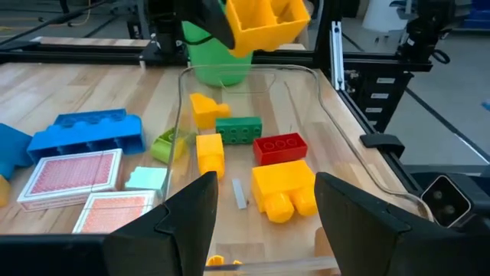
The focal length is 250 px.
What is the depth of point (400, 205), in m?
0.287
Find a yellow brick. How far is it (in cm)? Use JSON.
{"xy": [264, 23], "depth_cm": 21.7}
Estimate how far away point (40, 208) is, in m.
0.255
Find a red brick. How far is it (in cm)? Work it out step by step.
Location: (279, 146)
Endpoints: (254, 152), (306, 144)
Span in the image = √((306 - 254)² + (152 - 144)²) = 53 px
Actual span ≈ 6.9 cm
Distance = focal length · actual span / span in the image = 250 · 6.9 / 53 = 32.5 cm
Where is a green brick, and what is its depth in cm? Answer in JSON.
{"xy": [237, 128], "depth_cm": 33.6}
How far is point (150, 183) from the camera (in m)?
0.276
